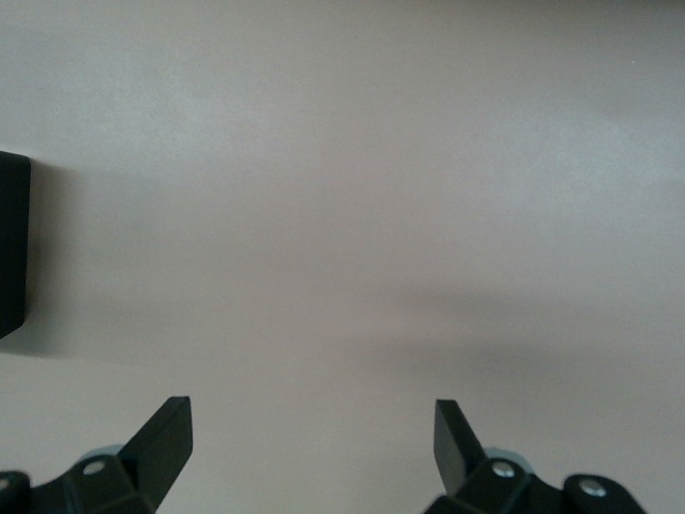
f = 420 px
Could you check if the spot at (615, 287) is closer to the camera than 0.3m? no
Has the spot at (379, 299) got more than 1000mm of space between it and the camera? no
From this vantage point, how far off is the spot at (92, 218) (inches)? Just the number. 20.6
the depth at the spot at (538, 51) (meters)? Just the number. 0.510
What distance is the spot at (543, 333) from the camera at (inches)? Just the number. 22.5
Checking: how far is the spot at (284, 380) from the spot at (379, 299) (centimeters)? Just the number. 17.3
